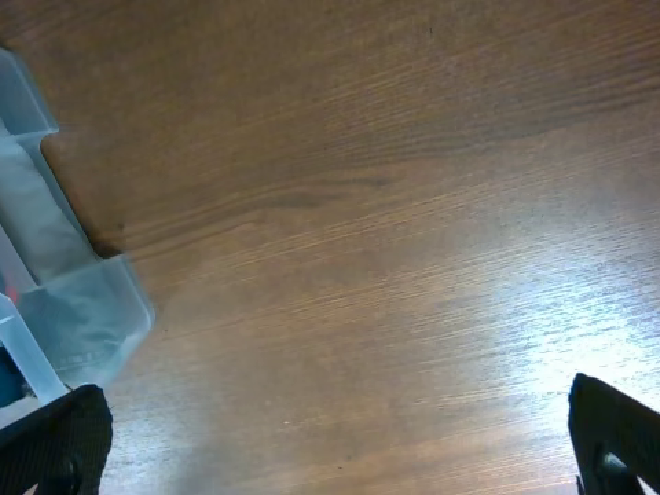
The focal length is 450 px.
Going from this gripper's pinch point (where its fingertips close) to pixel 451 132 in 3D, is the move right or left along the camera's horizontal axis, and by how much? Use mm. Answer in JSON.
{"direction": "right", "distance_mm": 85}

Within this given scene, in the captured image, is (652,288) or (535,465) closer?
(652,288)

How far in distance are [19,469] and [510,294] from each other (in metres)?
0.321

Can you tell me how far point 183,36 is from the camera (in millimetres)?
304

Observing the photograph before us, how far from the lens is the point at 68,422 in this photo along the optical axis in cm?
8.1

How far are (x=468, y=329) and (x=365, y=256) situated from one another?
98 millimetres

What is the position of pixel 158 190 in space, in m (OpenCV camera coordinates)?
(-0.131, -0.044, 0.339)

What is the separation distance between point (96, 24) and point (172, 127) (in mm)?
86

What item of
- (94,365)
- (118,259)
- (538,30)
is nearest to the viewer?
(538,30)

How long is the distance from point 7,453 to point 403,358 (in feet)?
1.034

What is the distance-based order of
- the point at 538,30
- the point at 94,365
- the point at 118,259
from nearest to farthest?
the point at 538,30 < the point at 94,365 < the point at 118,259

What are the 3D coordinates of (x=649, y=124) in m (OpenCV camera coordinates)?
(0.207, -0.080, 0.290)

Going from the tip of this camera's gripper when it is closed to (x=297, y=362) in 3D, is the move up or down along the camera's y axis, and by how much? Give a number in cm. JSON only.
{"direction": "down", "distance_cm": 6.0}

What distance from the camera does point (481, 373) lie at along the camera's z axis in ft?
1.161

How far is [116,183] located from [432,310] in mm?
262

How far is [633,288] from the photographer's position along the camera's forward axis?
0.322 meters

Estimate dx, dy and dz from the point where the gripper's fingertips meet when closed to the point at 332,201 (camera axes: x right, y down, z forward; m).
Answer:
(0.004, -0.068, 0.232)

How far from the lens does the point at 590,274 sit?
1.058ft

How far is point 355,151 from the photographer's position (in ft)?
1.033

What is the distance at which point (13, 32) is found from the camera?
0.316m

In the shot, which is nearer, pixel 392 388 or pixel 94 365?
pixel 94 365

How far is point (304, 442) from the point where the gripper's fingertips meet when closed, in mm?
327

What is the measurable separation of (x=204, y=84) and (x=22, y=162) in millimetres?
141

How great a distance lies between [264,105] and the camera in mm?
312

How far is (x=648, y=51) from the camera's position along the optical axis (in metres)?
0.278

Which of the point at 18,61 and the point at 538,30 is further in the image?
the point at 18,61

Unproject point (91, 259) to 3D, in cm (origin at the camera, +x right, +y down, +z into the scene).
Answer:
(-18.9, 0.9, 34.8)
